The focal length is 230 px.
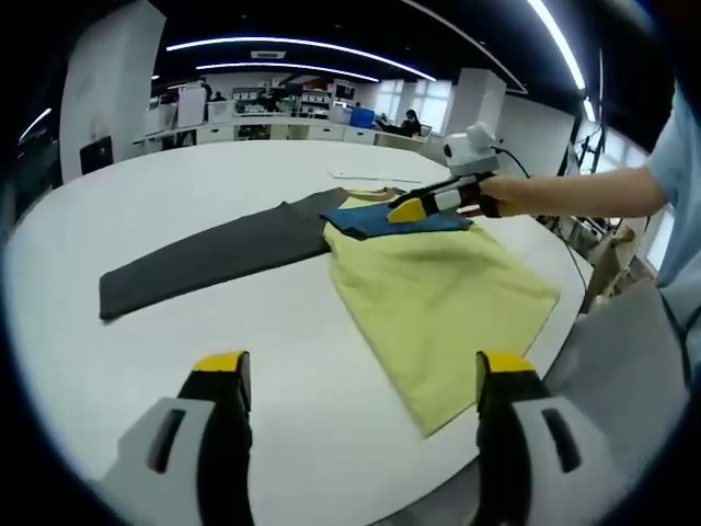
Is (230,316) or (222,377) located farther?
(230,316)

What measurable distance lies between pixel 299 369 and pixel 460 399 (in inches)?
5.58

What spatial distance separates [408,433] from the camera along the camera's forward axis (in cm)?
13.7

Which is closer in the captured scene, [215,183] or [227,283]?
[227,283]

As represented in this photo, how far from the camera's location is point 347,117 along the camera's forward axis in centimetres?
247.6

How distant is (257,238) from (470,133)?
0.326m

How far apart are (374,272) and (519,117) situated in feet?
17.613

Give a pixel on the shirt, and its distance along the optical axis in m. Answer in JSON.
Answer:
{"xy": [438, 296], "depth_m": 0.263}

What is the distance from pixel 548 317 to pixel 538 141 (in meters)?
4.942

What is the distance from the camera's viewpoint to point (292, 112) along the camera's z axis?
16.095 feet

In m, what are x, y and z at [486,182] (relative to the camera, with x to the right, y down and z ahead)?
(0.177, -0.107, 0.277)

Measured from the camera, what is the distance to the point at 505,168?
3816mm

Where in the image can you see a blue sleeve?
(383, 223)

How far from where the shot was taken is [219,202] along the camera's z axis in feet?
1.175

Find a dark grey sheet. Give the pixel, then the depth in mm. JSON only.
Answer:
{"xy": [208, 258], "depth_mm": 236}

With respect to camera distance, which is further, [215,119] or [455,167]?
[215,119]

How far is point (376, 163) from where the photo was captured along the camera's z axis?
756 millimetres

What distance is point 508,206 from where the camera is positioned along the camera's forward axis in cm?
28.4

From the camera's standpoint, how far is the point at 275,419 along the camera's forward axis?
5.21 inches

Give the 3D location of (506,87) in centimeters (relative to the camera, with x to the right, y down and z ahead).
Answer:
(306.6, -360.5, 309.9)
